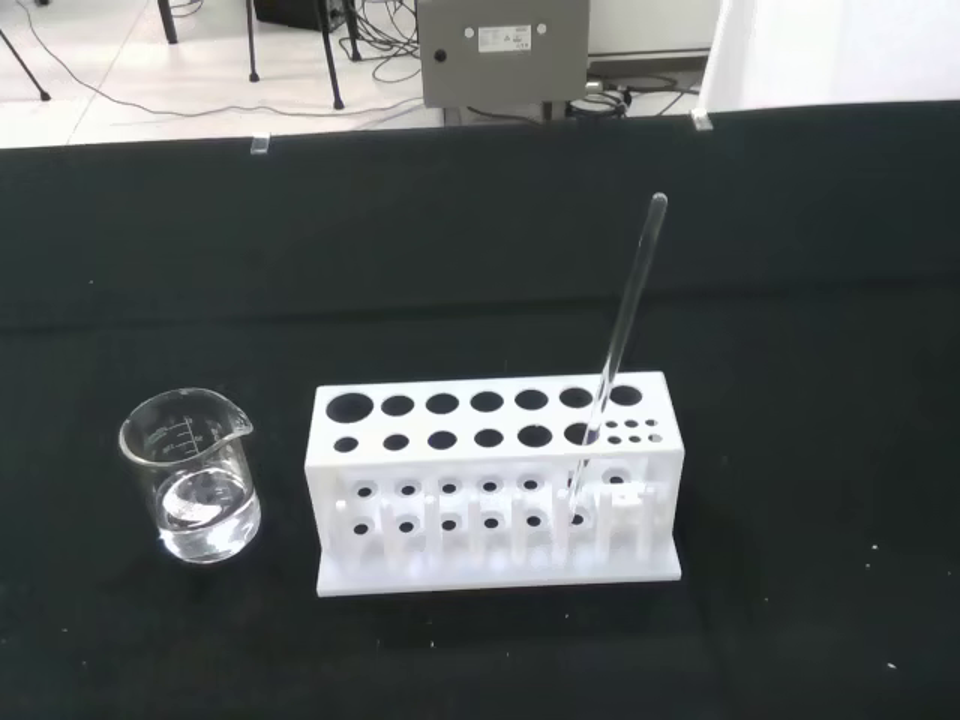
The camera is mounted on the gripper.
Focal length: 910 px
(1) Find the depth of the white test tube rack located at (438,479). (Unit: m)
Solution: 0.559
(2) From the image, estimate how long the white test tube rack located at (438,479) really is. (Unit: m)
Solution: 0.228
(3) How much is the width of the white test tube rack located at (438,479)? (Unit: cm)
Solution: 13.1
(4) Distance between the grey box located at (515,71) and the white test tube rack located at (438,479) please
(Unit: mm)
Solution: 2063
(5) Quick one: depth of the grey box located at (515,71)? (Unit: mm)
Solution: 2439
